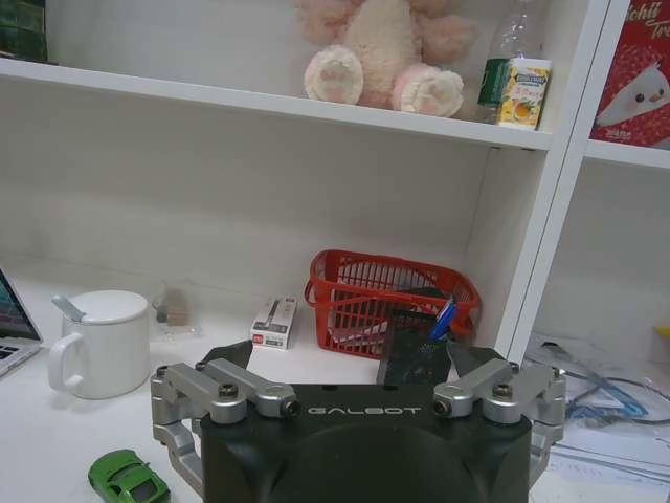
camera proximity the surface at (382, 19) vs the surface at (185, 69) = the surface at (382, 19)
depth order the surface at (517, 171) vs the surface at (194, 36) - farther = the surface at (194, 36)
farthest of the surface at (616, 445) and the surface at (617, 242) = the surface at (617, 242)
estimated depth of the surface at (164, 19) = 67.0 centimeters
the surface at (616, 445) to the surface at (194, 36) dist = 83.4 centimeters
